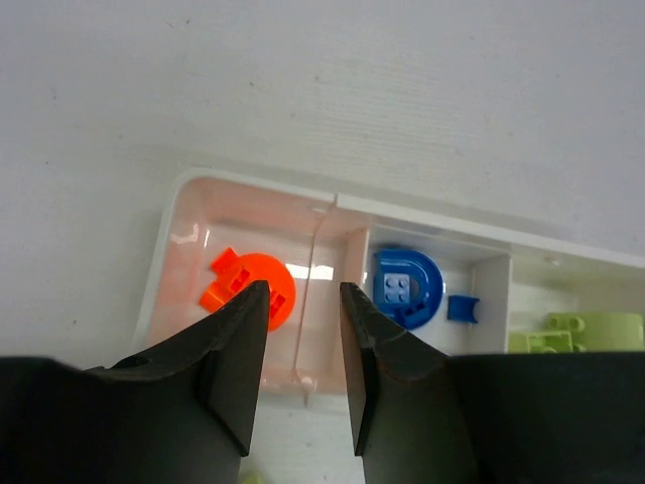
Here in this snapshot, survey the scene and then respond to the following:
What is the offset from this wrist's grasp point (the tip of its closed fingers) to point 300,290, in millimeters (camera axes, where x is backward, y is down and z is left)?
(-90, 10, 9)

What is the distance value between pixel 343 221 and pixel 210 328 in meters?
0.123

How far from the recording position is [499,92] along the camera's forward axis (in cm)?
29.4

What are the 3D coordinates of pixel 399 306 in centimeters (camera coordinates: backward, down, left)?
(-23.0, 3.4, -4.4)

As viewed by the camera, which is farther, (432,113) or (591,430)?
(432,113)

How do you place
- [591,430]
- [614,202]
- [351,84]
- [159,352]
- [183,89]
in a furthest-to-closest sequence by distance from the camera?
[614,202] → [351,84] → [183,89] → [159,352] → [591,430]

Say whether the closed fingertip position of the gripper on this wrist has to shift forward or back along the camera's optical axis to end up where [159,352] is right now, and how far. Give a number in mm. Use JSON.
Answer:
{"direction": "back", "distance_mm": 68}

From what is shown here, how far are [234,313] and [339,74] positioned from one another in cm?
21.6

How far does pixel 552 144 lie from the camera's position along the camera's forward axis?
29.5cm

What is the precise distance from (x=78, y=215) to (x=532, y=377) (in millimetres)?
252

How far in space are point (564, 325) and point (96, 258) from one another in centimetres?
28.5

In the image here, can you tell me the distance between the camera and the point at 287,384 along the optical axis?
0.201 meters

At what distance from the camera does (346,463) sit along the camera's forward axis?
22.9 centimetres

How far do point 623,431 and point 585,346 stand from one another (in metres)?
0.245

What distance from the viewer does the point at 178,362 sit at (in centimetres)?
7.4

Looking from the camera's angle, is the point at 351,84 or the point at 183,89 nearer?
the point at 183,89

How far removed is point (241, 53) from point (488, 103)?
18.0 cm

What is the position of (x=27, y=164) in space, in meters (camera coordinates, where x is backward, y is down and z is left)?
(-0.225, -0.048, 0.172)

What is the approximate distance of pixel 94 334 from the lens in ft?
0.711

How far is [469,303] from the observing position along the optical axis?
9.75 inches

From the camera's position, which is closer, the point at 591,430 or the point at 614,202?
the point at 591,430

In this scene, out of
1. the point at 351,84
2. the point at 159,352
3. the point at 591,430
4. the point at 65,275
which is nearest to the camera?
the point at 591,430

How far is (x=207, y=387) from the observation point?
0.071m

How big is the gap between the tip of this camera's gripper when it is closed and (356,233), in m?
0.081

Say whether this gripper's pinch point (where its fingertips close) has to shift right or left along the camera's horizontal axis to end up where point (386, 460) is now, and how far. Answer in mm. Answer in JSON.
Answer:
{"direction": "right", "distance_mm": 17}

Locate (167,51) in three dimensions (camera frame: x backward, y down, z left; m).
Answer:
(-0.252, -0.126, 0.101)

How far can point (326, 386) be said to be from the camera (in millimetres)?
202
